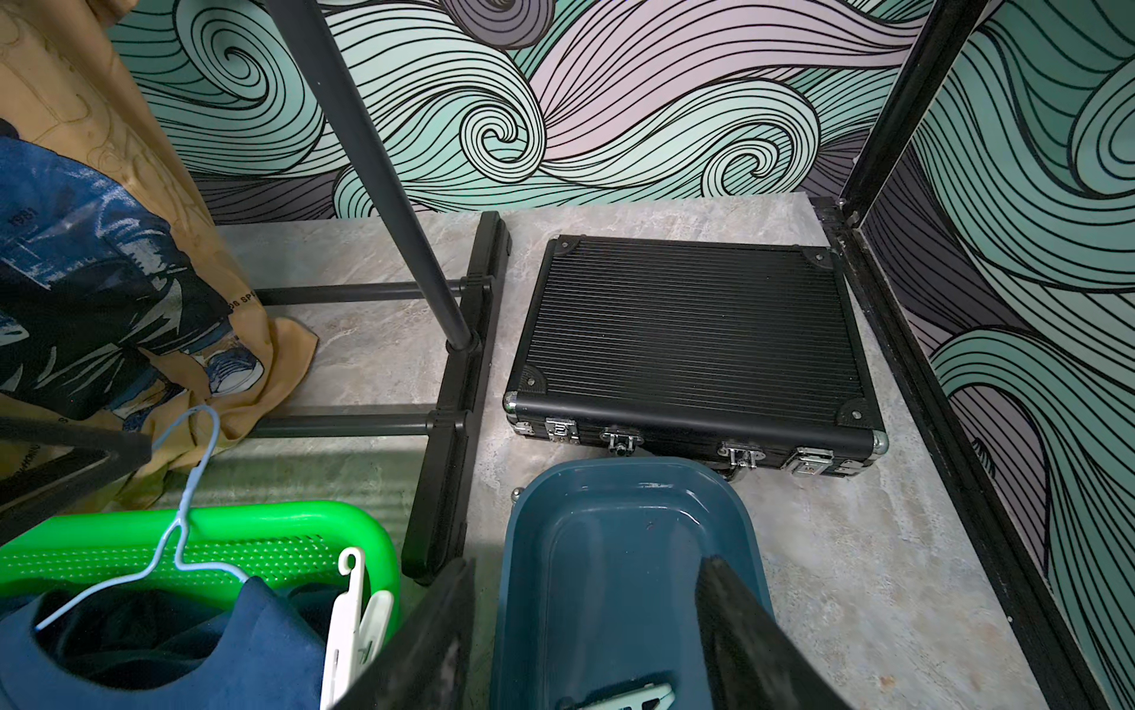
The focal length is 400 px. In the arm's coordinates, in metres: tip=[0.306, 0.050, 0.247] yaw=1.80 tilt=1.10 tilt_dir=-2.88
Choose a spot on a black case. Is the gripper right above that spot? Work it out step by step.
Black case: pixel (693, 344)
Going straight down, the gripper lands at: (596, 638)
Error right in the image: about 0.088 m
Error up in the image: about 0.197 m
Image right, in the arm's axes = (cos(yaw), sin(yaw)) = (cos(1.80), sin(1.80)) = (-0.227, 0.974)
Image up, in the arm's axes = (-sin(yaw), cos(yaw)) = (-0.974, -0.227)
Move = error right * image right + error up * image up = 0.088 * (-0.227, 0.974) + 0.197 * (-0.974, -0.227) = (-0.212, 0.041) m
New position = tip + move = (0.306, 0.050) + (-0.212, 0.041) = (0.094, 0.091) m
Distance to move = sqrt((-0.212)^2 + 0.041^2) = 0.216 m
Lined up (within 0.02 m)? 0.216 >= 0.02, so no
